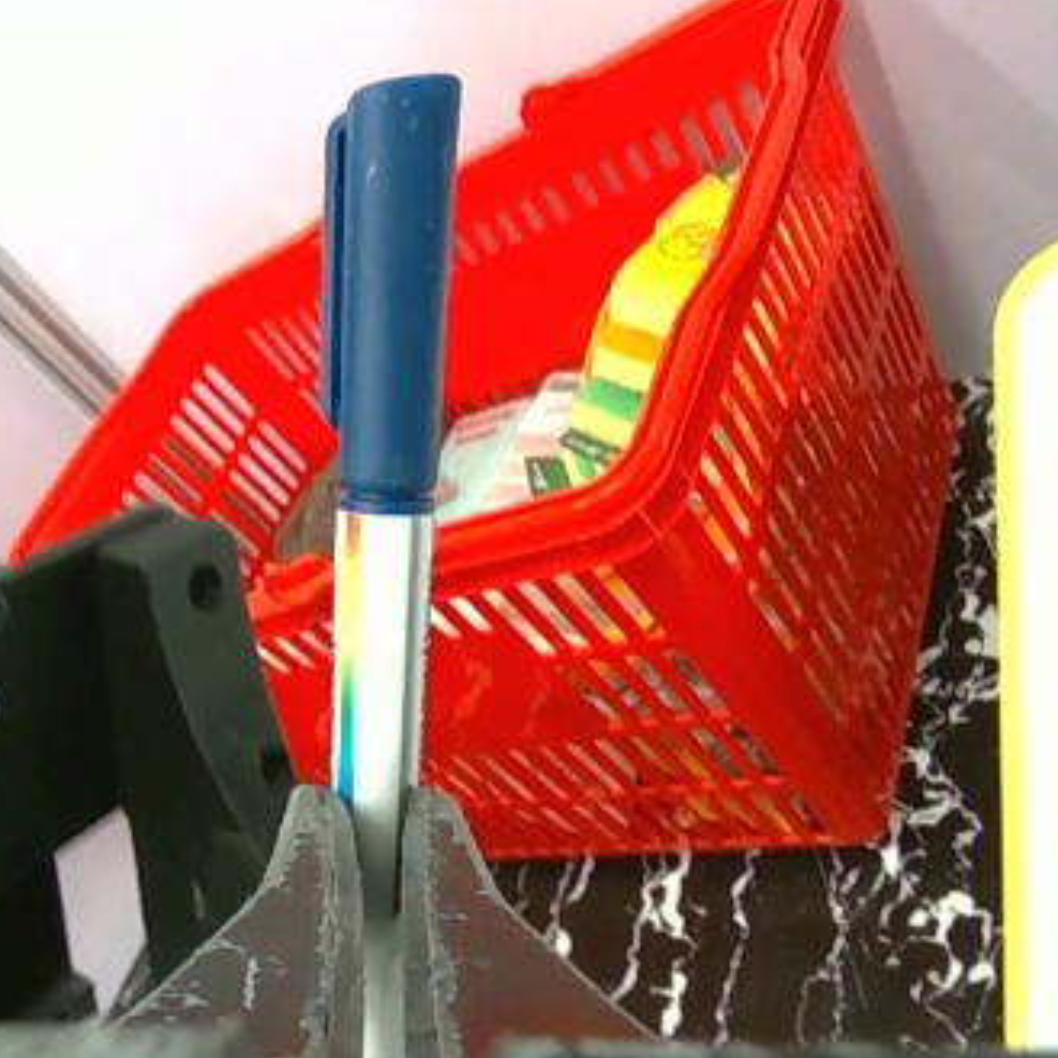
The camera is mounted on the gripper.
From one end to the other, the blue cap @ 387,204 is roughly 4 centimeters.
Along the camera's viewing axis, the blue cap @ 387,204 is 13 centimeters out.
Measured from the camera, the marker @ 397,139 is 13 centimeters away.
